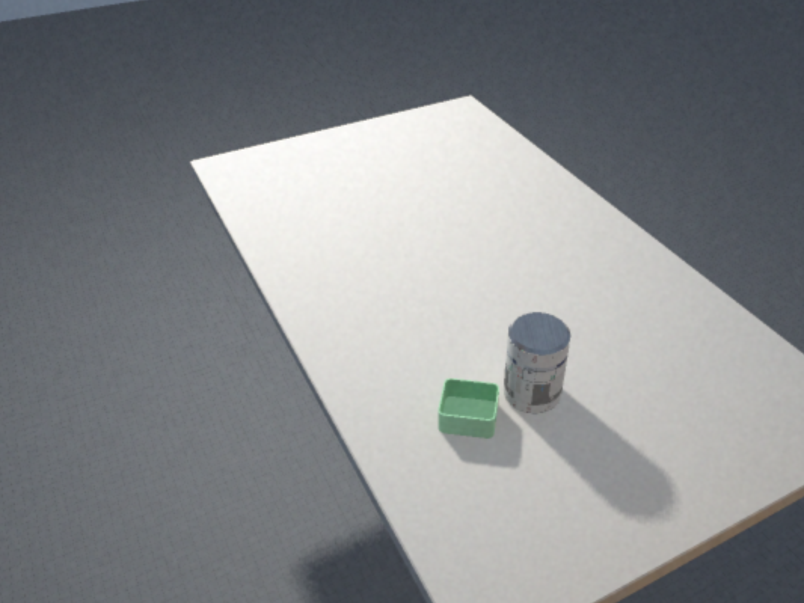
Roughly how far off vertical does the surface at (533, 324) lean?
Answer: 90°.
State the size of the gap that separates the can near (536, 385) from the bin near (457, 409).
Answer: 1.2 centimetres.
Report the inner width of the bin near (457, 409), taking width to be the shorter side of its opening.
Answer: 5.8 centimetres.
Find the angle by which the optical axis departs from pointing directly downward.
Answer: 50°.
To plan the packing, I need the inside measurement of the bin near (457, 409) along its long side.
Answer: 6.5 centimetres.
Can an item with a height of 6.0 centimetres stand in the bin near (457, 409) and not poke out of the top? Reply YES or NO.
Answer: NO.
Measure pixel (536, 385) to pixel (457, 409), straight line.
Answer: 10.8 centimetres.
